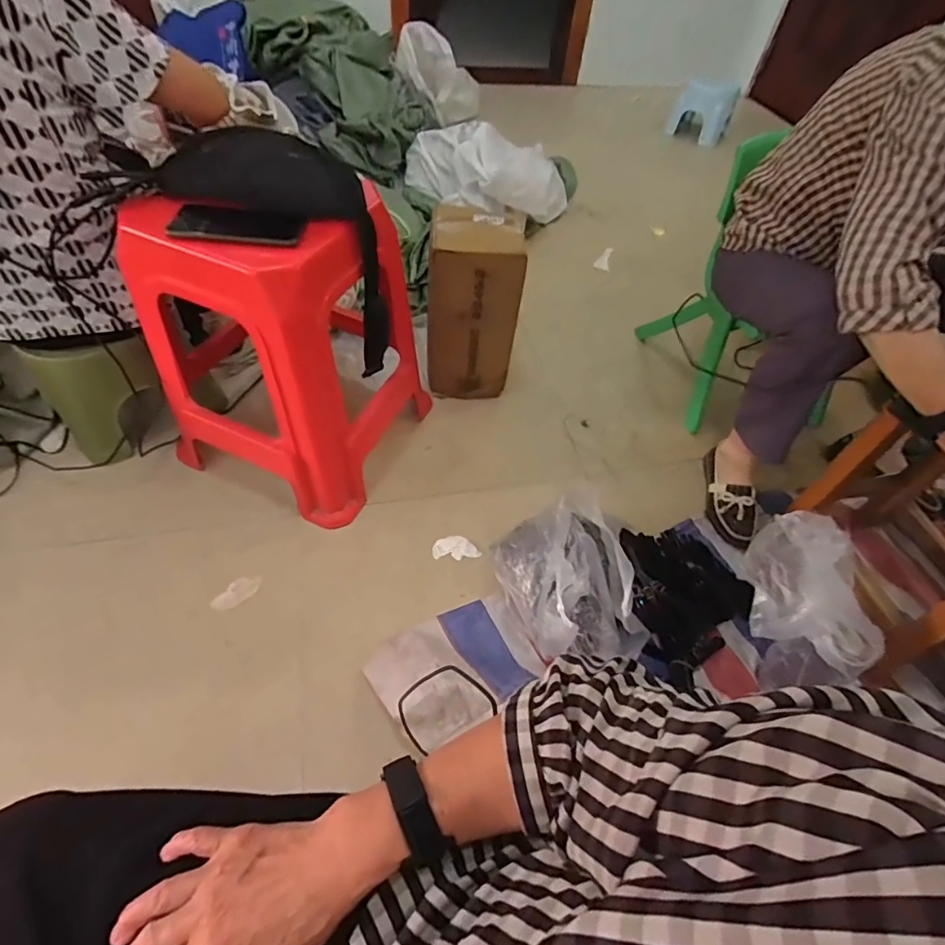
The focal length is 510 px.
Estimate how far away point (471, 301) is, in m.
1.02
